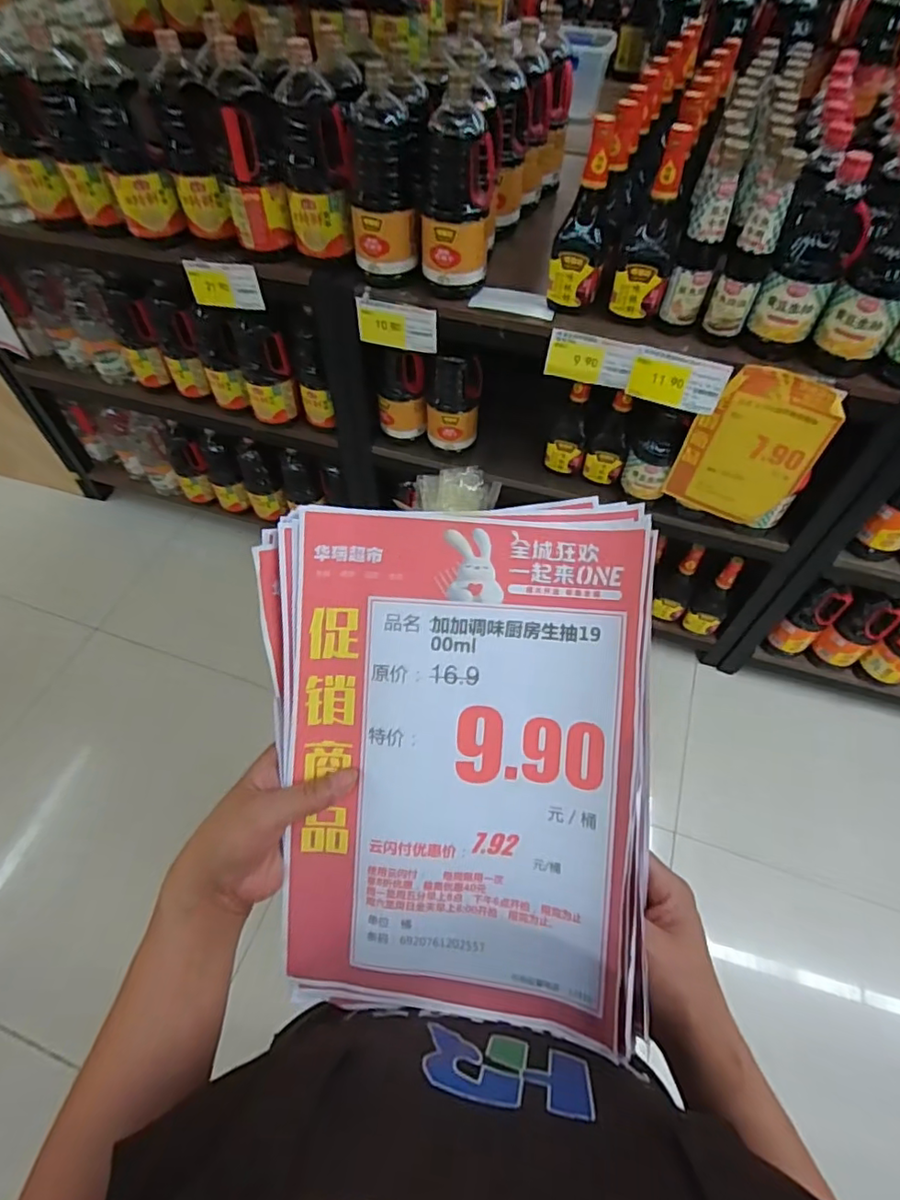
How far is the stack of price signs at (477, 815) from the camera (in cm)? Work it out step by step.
Endpoints: (595, 497), (595, 1051)
Actual span ≈ 32.1 cm
Span in pixels = 1051 - 497 = 554 px
Focal length ≈ 570 px
Distance from the camera = focal length * actual span / span in pixels = 570 * 32.1 / 554 = 33.0 cm
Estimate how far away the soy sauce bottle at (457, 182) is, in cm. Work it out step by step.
Endpoints: (466, 71), (450, 295)
Actual span ≈ 35.6 cm
Span in pixels = sqrt((466 - 450)^2 + (295 - 71)^2) = 225 px
Distance from the camera = focal length * actual span / span in pixels = 570 * 35.6 / 225 = 90.2 cm
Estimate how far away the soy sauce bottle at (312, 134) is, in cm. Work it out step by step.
Endpoints: (301, 37), (325, 260)
Actual span ≈ 36.7 cm
Span in pixels = sqrt((325 - 301)^2 + (260 - 37)^2) = 224 px
Distance from the camera = focal length * actual span / span in pixels = 570 * 36.7 / 224 = 93.4 cm
